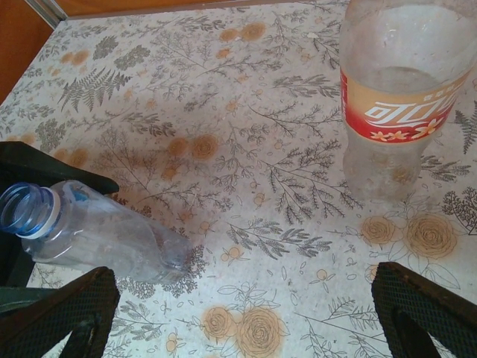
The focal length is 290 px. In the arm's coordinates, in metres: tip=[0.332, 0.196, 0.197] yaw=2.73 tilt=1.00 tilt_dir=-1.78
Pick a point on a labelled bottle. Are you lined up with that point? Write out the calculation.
Labelled bottle: at (395, 112)
Where the gripper would land if it went straight down: (310, 316)
Offset right in the image ≈ 0.070 m
Offset up in the image ≈ 0.084 m
Image right, in the arm's axes = (cos(yaw), sin(yaw)) = (cos(2.73), sin(2.73)) = (-0.916, 0.400)
Image up, in the arm's axes = (-sin(yaw), cos(yaw)) = (-0.400, -0.916)
Move = offset right × image right + offset up × image up = 0.070 × (-0.916, 0.400) + 0.084 × (-0.400, -0.916) = (-0.098, -0.049) m
Target = tip + move = (0.332, 0.196) + (-0.098, -0.049) = (0.234, 0.147) m
Length of the move = √((-0.098)² + (-0.049)²) = 0.110 m
Lined up (within 0.02 m)? 0.110 ≥ 0.02, so no
